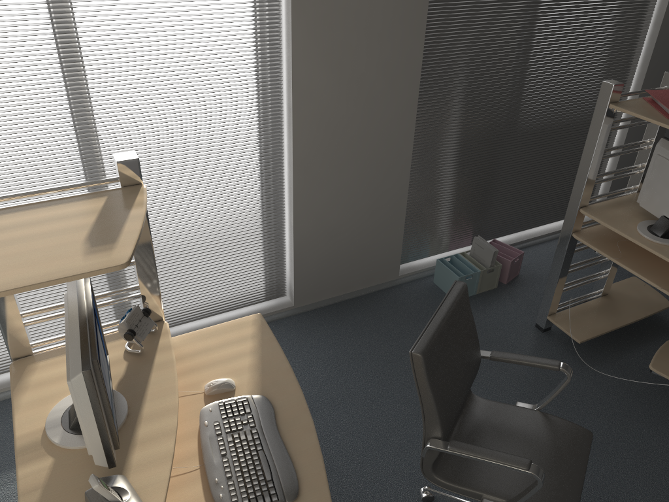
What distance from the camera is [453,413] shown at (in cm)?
212

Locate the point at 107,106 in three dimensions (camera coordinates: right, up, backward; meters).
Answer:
(-1.05, 0.66, -2.67)

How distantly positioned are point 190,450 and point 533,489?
3.72ft

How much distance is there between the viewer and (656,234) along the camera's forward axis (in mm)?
2926

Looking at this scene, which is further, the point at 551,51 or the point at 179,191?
the point at 551,51

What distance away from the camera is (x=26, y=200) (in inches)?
107

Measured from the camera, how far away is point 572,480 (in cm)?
210

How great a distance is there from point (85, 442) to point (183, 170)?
5.51ft

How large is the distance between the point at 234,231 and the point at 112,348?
1.31 m

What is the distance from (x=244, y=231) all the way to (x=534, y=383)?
1864mm

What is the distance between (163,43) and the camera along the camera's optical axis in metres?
2.65

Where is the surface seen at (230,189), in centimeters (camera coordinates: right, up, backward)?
(-57, 34, -316)

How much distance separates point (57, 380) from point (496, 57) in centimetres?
301

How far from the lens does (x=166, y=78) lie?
2737 millimetres

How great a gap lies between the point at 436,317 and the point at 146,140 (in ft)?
5.49

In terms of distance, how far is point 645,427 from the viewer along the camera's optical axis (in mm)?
3027

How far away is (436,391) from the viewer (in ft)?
6.53

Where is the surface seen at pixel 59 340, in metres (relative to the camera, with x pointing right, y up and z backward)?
(-1.01, -0.33, -2.13)

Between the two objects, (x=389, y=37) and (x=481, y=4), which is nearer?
(x=389, y=37)

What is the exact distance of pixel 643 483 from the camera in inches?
108

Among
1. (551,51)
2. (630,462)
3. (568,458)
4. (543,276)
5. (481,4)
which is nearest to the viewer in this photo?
(568,458)

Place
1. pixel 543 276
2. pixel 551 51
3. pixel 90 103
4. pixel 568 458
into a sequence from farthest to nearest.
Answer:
pixel 543 276 → pixel 551 51 → pixel 90 103 → pixel 568 458

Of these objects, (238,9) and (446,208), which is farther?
(446,208)
